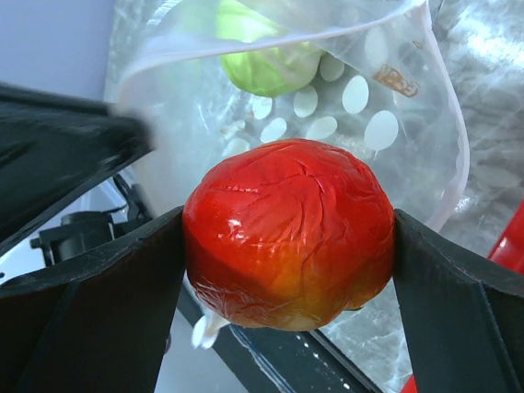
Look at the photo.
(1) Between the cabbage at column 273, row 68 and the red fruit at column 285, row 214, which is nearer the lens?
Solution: The red fruit.
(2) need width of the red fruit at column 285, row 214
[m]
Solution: 0.07 m.
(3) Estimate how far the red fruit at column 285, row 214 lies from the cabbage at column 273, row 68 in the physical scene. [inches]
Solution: 7 in.
